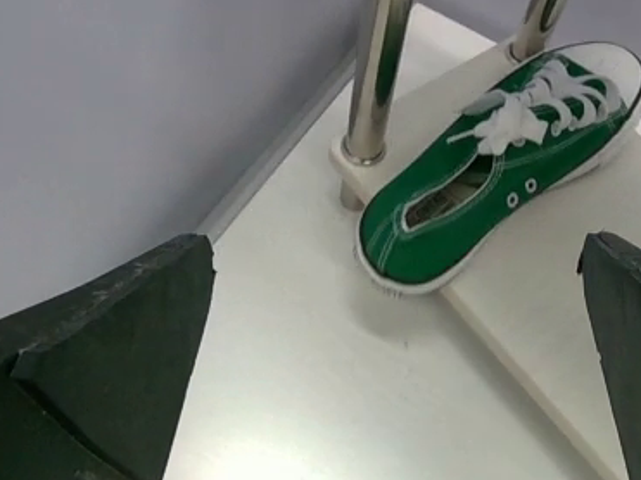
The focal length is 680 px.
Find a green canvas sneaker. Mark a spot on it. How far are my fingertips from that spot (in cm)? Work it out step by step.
Where the fingertips would meet: at (396, 245), depth ≈ 14.9 cm
Green canvas sneaker: at (565, 109), depth ≈ 40.3 cm
Forward = object depth - fingertip depth = 40.3 - 14.9 = 25.4 cm
Right of the fingertips ≈ 9.1 cm
Down from the fingertips ≈ -5.3 cm
Distance = √(forward² + right² + down²) = √(25.4² + 9.1² + (-5.3)²) = 27.5 cm
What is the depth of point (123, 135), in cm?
37.5
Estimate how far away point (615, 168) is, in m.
0.485
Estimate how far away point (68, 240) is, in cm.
37.6
